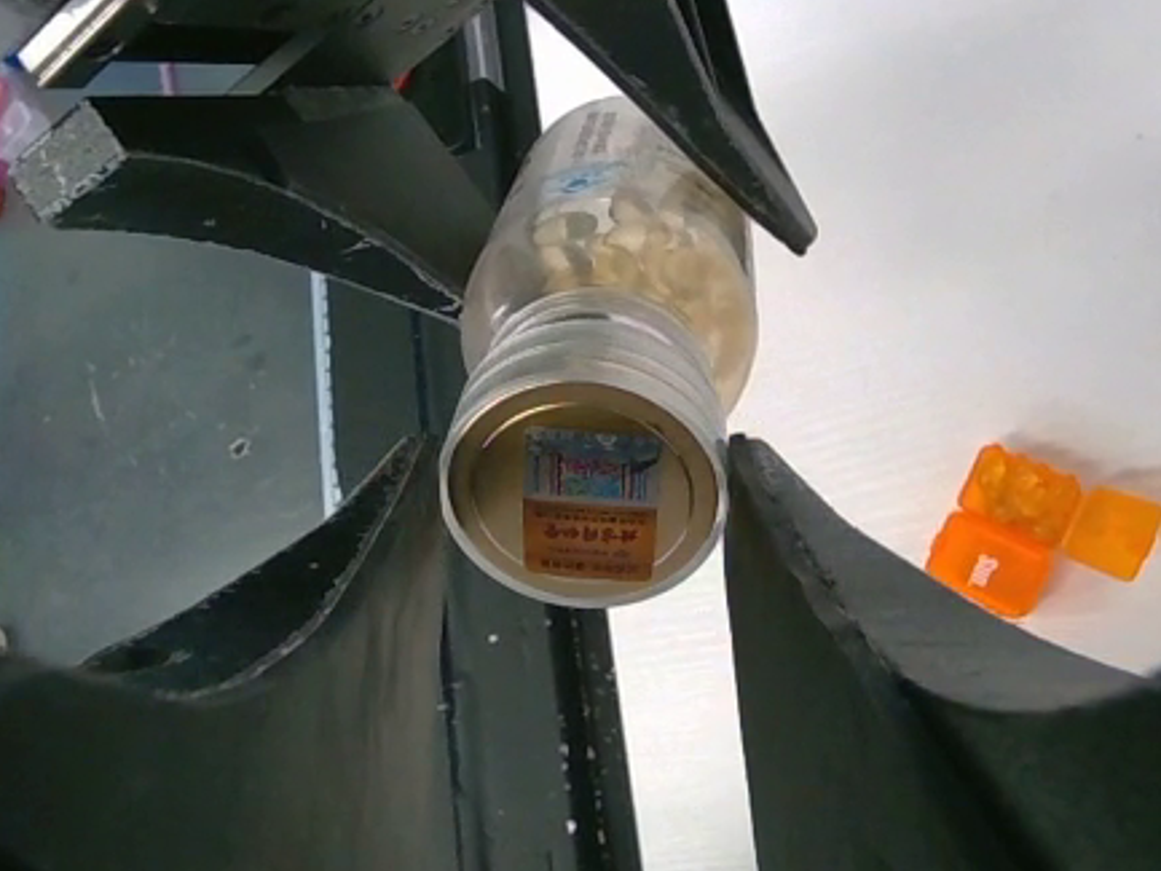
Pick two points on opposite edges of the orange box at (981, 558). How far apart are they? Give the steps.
True size ≈ 4.1 cm
Edges: (937, 536), (1042, 589)
Size in the image = √((1042 − 937)² + (589 − 536)²) = 118 px
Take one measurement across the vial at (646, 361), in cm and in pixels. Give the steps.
True size ≈ 5.2 cm
Edges: (462, 328), (747, 380)
Size in the image = √((747 − 462)² + (380 − 328)²) = 290 px
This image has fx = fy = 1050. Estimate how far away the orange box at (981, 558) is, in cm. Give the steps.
Distance from the camera = focal length × true size / size in the image = 1050 × 4.1 / 118 = 36.5 cm
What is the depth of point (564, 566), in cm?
14.7
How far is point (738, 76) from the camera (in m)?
0.21
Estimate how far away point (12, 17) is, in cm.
9.4
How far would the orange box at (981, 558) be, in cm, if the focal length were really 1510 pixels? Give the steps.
Distance from the camera = focal length × true size / size in the image = 1510 × 4.1 / 118 = 52.5 cm
